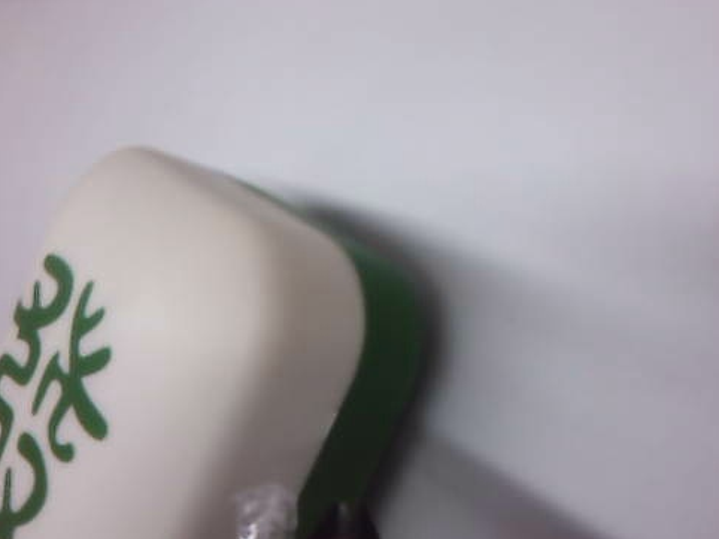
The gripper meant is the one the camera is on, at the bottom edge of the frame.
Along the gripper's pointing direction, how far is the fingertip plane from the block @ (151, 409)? 1.6 cm
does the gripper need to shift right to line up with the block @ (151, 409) No
